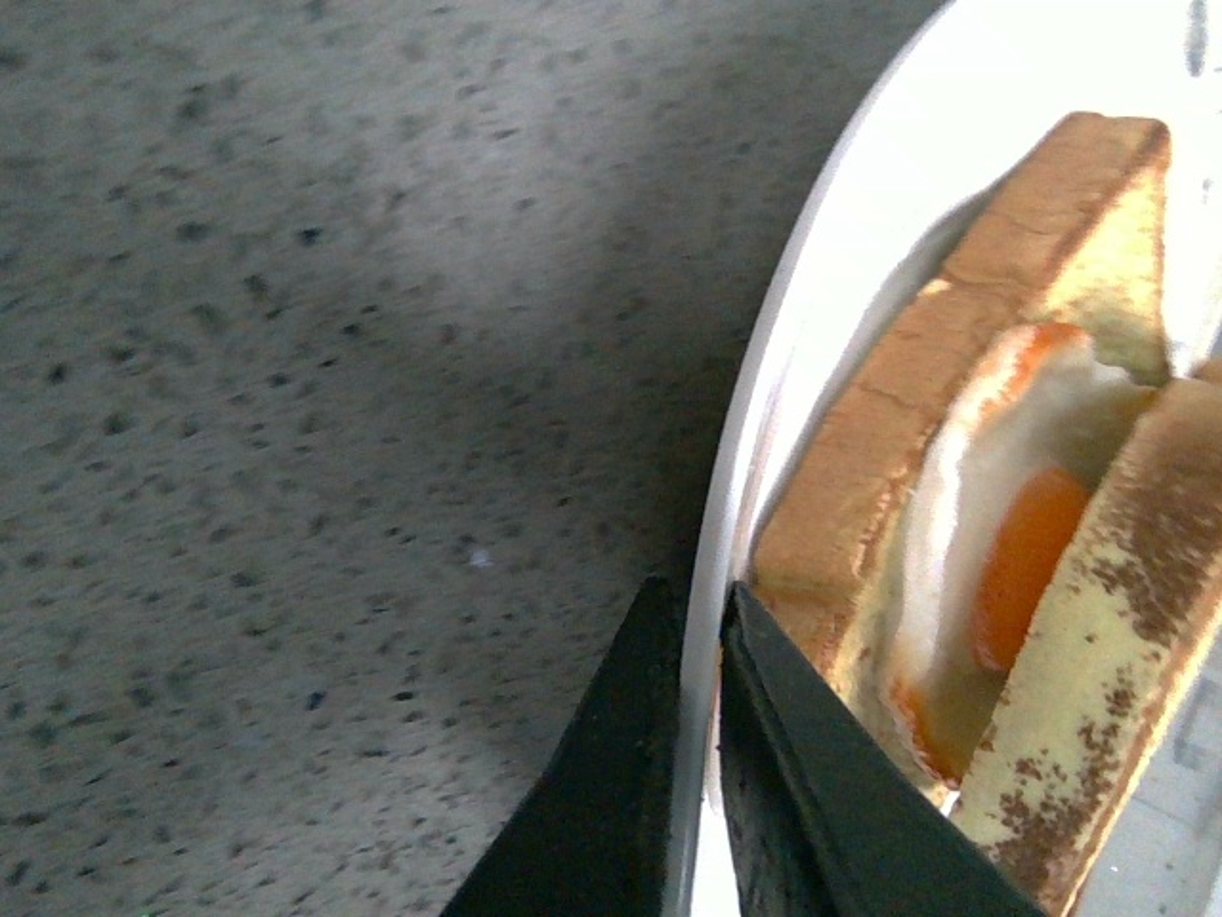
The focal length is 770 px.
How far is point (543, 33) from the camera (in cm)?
9.1
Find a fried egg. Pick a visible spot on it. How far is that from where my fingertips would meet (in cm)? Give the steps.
Where the fingertips would meet: at (676, 630), depth: about 10.2 cm
Fried egg: at (1022, 554), depth: about 12.4 cm
Ahead = object depth - fingertip depth = 12.4 - 10.2 = 2.2 cm
Right of the fingertips: about 5.9 cm
Down from the fingertips: about -0.7 cm
Distance = sqrt(ahead^2 + right^2 + down^2) = sqrt(2.2^2 + 5.9^2 + (-0.7)^2) = 6.3 cm
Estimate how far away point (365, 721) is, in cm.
9.9
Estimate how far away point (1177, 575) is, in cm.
11.0
